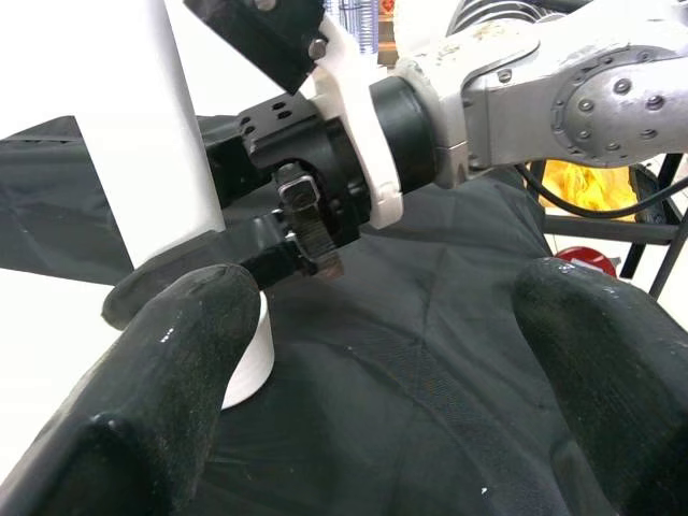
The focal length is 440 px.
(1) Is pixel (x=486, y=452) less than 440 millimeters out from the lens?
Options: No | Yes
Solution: Yes
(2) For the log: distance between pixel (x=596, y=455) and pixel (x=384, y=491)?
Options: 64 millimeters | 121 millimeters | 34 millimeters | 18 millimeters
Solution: 121 millimeters
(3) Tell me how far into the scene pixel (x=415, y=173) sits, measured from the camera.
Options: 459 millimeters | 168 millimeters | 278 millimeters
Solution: 168 millimeters
